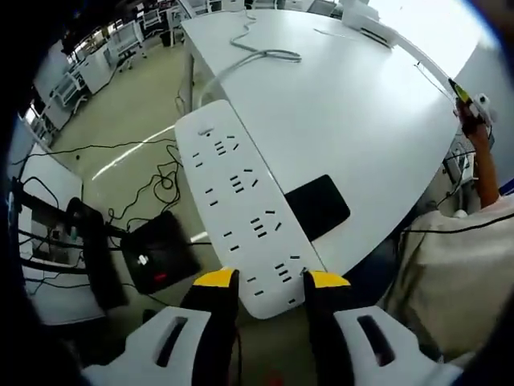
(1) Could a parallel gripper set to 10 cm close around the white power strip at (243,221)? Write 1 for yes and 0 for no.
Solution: 1
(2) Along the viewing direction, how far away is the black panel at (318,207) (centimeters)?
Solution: Somewhere near 15.5 cm.
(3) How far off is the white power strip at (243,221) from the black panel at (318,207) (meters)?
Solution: Straight line: 0.071 m.
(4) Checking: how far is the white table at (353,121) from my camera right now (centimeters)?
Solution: Around 20.4 cm.
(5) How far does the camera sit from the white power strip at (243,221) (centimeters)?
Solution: 13.4 cm or so.
